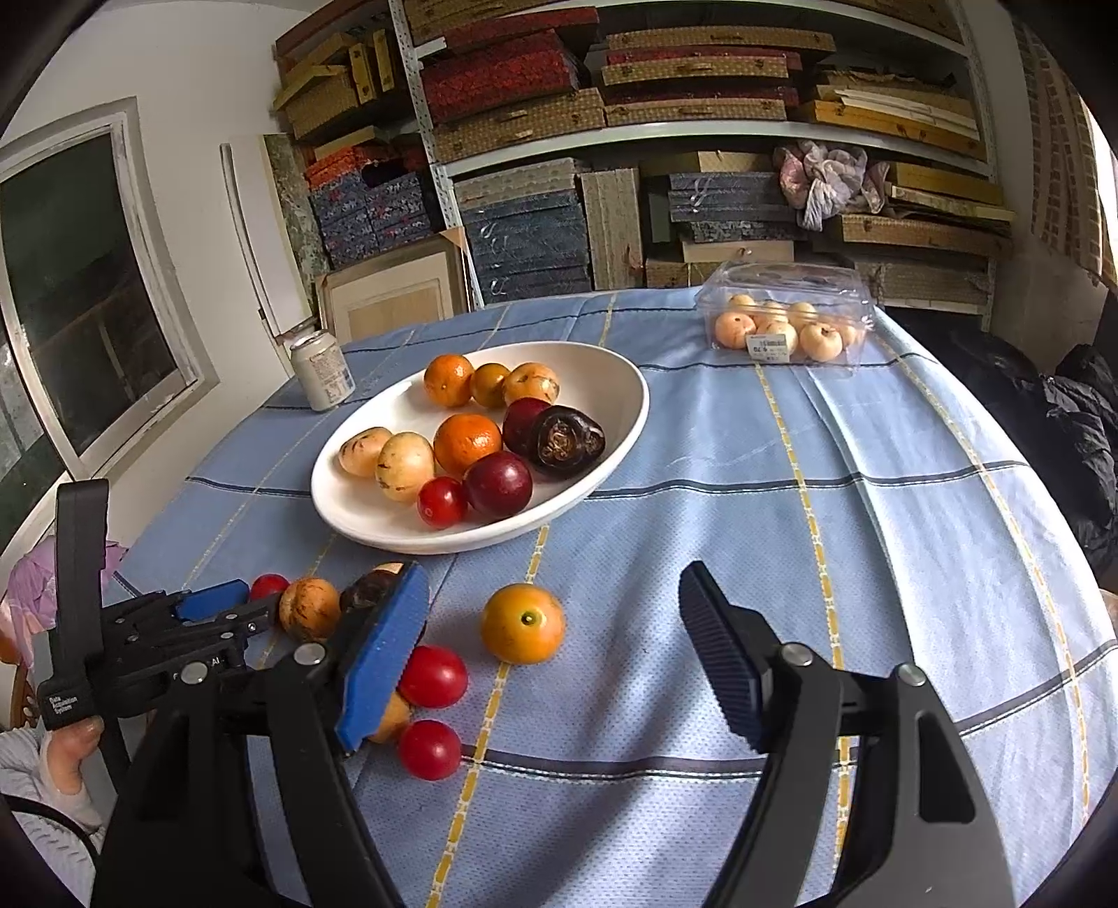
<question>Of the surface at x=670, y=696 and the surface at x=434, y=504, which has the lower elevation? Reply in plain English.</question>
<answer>The one that's lower is the surface at x=670, y=696.</answer>
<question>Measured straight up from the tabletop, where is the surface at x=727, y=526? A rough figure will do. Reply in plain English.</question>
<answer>Measured up from the tabletop, the surface at x=727, y=526 is at 0 centimetres.</answer>
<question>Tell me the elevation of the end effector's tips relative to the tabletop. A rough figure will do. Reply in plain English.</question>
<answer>To bring its tips level with the tabletop, the hand must descend 8 centimetres.</answer>
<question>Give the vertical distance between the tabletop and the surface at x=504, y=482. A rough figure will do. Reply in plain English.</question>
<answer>Relative to the tabletop, the height of the surface at x=504, y=482 is 4 centimetres.</answer>
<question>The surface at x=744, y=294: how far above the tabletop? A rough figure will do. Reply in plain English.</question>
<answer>The surface at x=744, y=294 is 4 centimetres above the tabletop.</answer>
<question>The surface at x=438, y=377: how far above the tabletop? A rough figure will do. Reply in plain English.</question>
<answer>Relative to the tabletop, the height of the surface at x=438, y=377 is 4 centimetres.</answer>
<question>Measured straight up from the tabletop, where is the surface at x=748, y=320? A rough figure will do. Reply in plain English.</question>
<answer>The surface at x=748, y=320 is 2 centimetres above the tabletop.</answer>
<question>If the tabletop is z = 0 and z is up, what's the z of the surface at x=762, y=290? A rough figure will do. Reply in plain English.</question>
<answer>Relative to the tabletop, the height of the surface at x=762, y=290 is 5 centimetres.</answer>
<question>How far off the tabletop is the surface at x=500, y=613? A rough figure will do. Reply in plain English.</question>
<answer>Measured up from the tabletop, the surface at x=500, y=613 is at 3 centimetres.</answer>
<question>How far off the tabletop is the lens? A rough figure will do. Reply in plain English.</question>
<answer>The lens's height over the tabletop is 18 centimetres.</answer>
